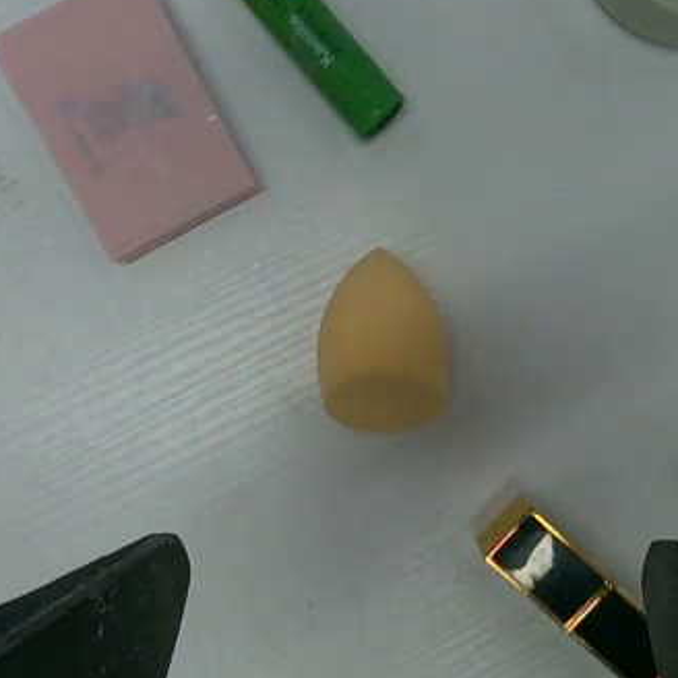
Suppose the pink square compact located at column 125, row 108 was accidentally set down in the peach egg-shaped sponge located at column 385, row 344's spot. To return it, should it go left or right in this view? Left.
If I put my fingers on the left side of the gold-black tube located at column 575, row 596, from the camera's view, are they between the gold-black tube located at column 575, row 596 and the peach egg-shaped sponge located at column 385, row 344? Yes.
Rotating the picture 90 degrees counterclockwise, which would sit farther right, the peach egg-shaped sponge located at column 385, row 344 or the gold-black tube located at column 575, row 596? The gold-black tube.
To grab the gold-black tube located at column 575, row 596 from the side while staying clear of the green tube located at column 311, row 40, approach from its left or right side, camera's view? Right.
